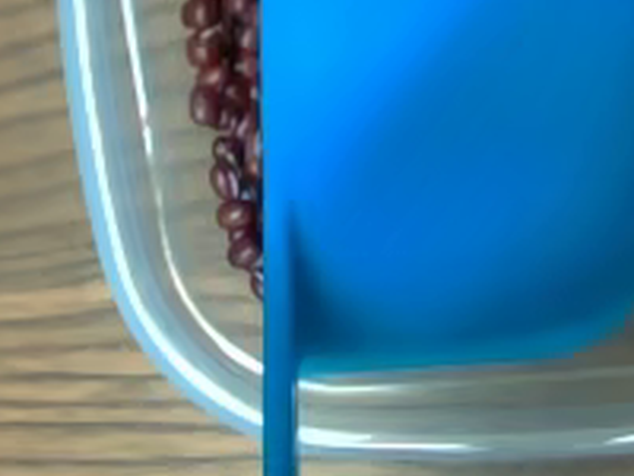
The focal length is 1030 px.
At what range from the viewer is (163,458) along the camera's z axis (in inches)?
9.92

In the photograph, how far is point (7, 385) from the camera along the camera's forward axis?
0.846ft

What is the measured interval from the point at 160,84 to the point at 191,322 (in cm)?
4.5

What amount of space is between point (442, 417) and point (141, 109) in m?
0.07

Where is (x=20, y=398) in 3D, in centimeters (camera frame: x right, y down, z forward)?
(-7.4, 4.0, 25.8)

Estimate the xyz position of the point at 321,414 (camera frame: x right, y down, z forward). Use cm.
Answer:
(0.1, 2.8, 16.8)

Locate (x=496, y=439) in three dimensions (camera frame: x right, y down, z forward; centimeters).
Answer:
(2.8, 3.1, 16.2)

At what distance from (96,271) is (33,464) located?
54 millimetres

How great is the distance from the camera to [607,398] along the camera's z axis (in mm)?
165

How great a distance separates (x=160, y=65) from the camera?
18.2cm

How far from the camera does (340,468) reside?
0.24 meters

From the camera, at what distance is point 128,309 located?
16.6 centimetres

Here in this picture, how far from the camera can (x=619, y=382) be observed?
0.549 ft

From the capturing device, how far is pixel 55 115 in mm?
244

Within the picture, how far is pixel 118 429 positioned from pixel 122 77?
11.7cm

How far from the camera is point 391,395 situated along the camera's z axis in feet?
0.56
